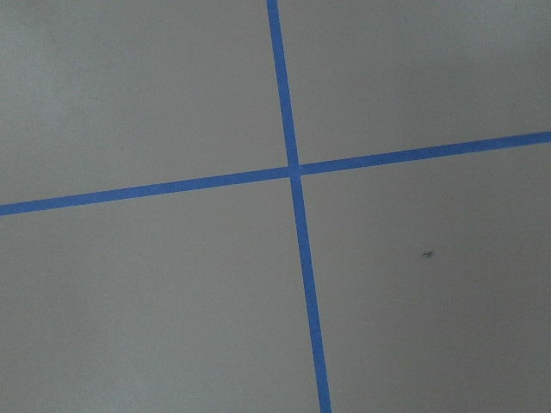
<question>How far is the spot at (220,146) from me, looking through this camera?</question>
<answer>approx. 37.1 centimetres</answer>
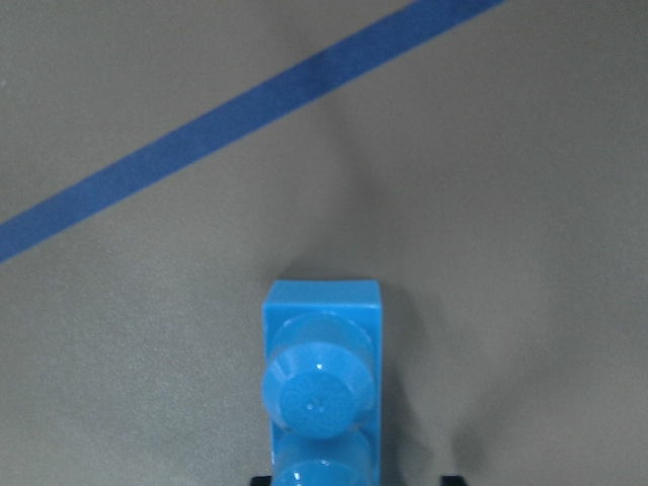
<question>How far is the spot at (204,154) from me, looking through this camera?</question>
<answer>approx. 13.4 centimetres</answer>
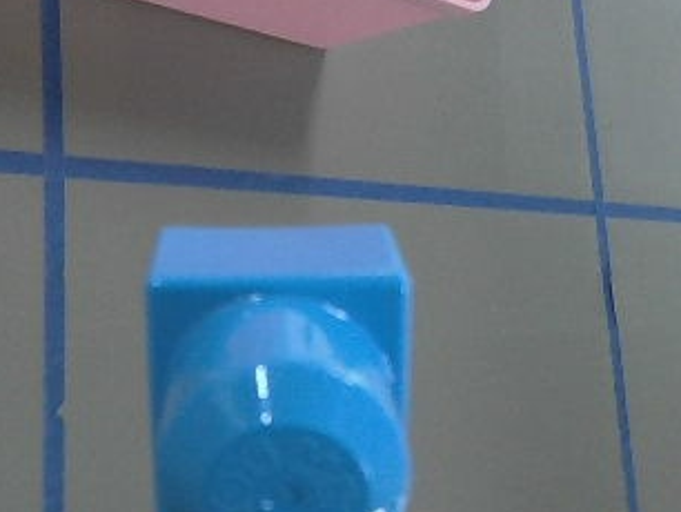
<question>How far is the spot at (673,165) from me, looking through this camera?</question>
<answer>approx. 76.8 centimetres</answer>
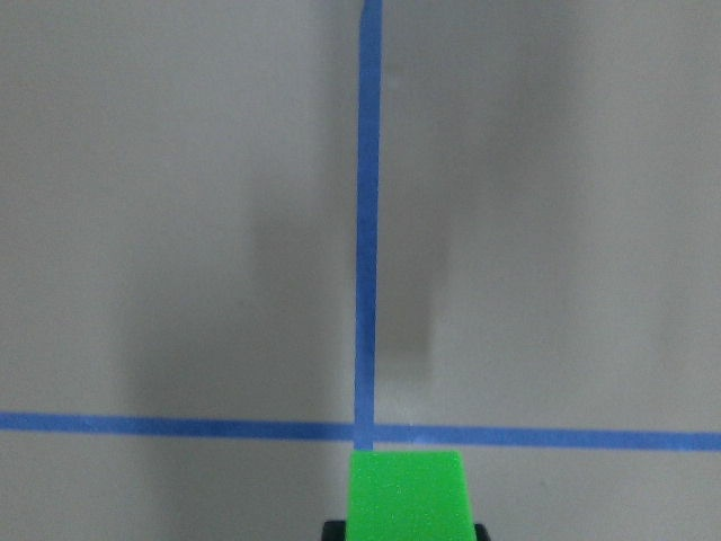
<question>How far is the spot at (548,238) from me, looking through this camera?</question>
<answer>approx. 25.0 centimetres</answer>
